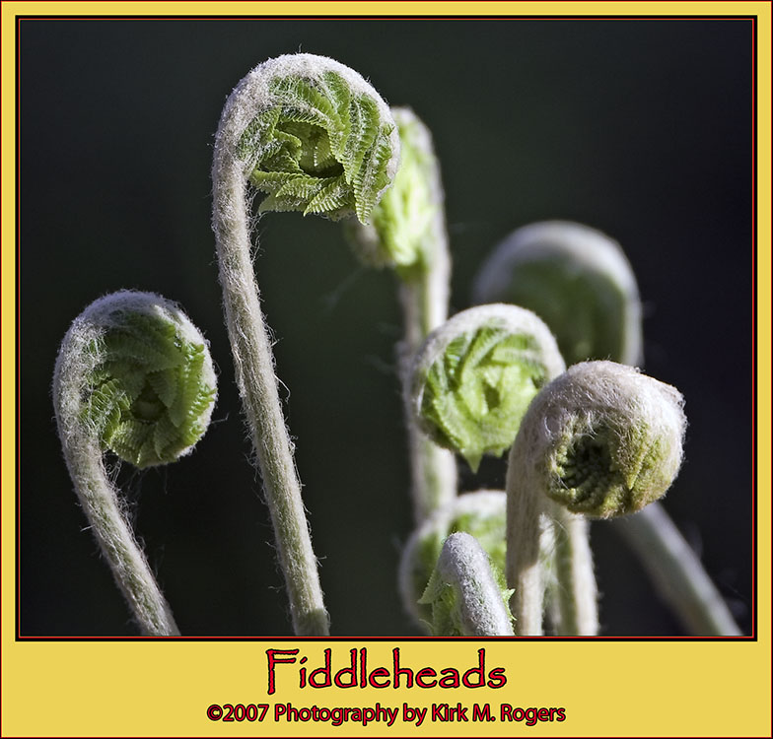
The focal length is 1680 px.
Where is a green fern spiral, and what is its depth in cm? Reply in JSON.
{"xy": [144, 377], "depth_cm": 24.3}
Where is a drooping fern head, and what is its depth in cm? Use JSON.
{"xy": [314, 137], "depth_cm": 23.5}
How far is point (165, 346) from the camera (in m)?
0.240
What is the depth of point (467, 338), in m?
0.260
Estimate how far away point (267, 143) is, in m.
0.232
